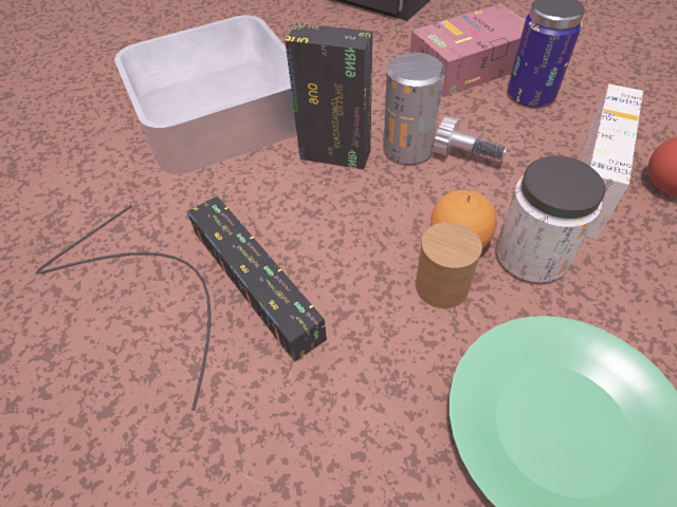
### Can you tell how far the bolt seen at (464, 142) is from the camera, in cm? Number only.
62

### how far is it the bolt seen at (464, 142) to the jar seen at (545, 51)
(in cm) Number only.
16

### Could you figure out which of the jar seen at (545, 51) and the box seen at (613, 147) is farther away?
jar

### Are the camera and point (211, 392) separated by more than 100 cm? Answer yes or no.
No.

### Judging from the image, how far is point (42, 451) from the box seen at (613, 147), in cm? Number only.
62

